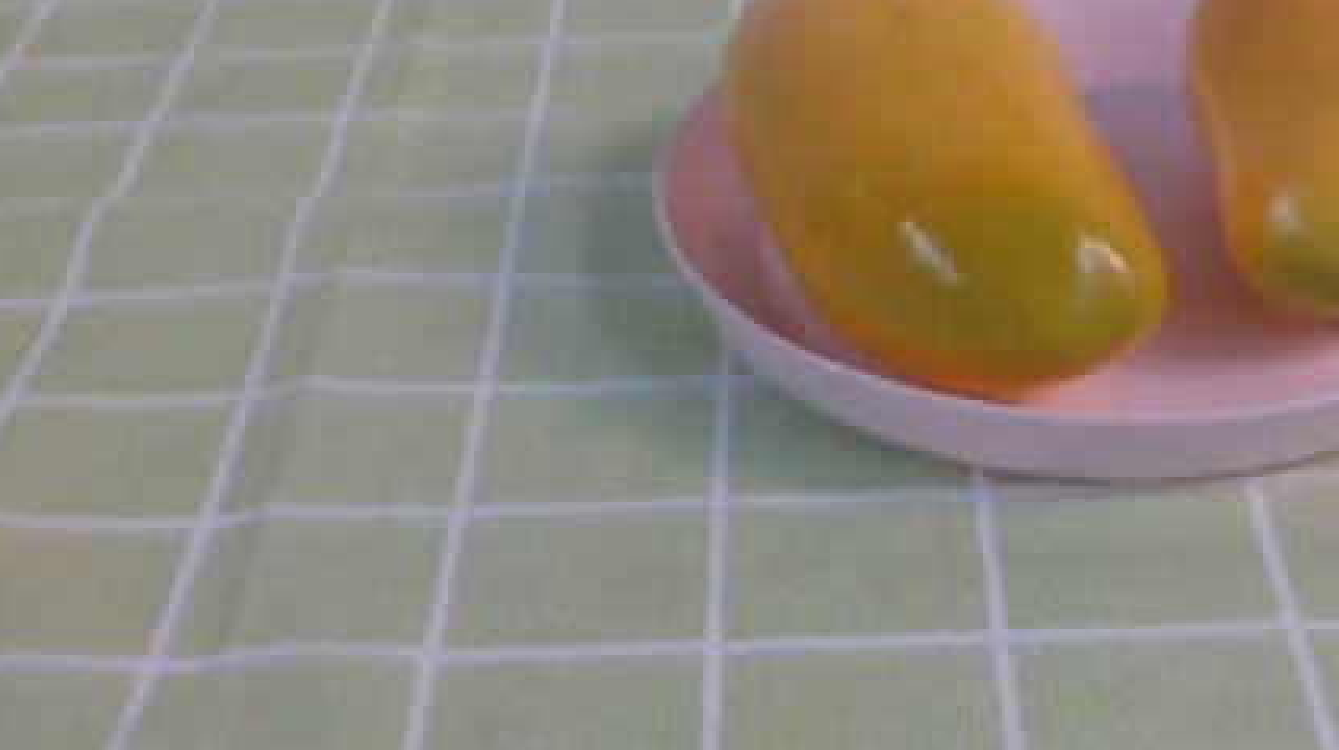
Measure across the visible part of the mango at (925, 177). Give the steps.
True size ≈ 6.3 cm
Edge pixels: (779, 253), (1078, 98)
Apparent size = sqrt((1078 - 779)^2 + (253 - 98)^2) = 337 px
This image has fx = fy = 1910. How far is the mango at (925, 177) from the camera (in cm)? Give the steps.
Depth = focal length * true size / apparent size = 1910 * 6.3 / 337 = 35.7 cm
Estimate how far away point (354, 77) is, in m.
0.50
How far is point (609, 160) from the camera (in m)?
0.46
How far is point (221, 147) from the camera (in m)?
0.48
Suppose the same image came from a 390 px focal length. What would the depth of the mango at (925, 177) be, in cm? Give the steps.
Depth = focal length * true size / apparent size = 390 * 6.3 / 337 = 7.3 cm
